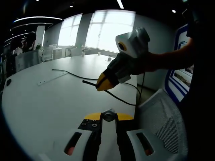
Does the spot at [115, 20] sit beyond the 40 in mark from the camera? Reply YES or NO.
YES
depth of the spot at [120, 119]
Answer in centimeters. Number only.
8.8
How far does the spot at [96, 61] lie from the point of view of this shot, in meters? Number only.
1.135
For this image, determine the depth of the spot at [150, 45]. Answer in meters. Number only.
1.851
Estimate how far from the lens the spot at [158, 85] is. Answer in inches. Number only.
82.7
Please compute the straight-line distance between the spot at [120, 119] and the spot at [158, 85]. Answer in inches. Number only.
105.9
